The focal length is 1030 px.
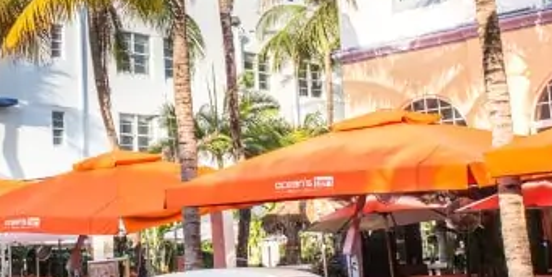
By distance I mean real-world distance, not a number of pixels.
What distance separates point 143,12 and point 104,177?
3252 millimetres

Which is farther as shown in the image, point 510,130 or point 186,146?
point 186,146

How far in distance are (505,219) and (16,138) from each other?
2302 cm

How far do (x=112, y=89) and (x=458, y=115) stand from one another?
18138 mm

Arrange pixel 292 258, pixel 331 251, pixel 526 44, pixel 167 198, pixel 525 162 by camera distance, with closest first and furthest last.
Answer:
1. pixel 525 162
2. pixel 167 198
3. pixel 526 44
4. pixel 292 258
5. pixel 331 251

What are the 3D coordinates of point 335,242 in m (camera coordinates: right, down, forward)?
(1.77, 3.09, 31.13)

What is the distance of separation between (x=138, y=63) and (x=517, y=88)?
67.2 feet

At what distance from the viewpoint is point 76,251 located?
19.6 m

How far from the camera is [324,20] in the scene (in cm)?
3286

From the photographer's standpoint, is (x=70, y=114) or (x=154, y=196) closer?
(x=154, y=196)

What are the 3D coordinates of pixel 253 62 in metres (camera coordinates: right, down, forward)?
(-0.93, -3.09, 42.02)

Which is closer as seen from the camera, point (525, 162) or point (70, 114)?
point (525, 162)

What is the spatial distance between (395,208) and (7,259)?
17.4 meters

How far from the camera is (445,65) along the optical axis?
20.2 metres

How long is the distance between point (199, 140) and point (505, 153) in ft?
79.7

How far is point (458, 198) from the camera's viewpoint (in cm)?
1881

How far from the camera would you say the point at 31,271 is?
3393 centimetres

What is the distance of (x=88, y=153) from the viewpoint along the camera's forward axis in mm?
35036

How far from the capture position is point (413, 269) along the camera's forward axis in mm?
22544

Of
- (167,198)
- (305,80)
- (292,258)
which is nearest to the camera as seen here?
(167,198)

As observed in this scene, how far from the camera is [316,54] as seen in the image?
37.6 m

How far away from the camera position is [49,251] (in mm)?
34158

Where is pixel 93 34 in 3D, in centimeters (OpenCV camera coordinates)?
(-444, -252, 2479)
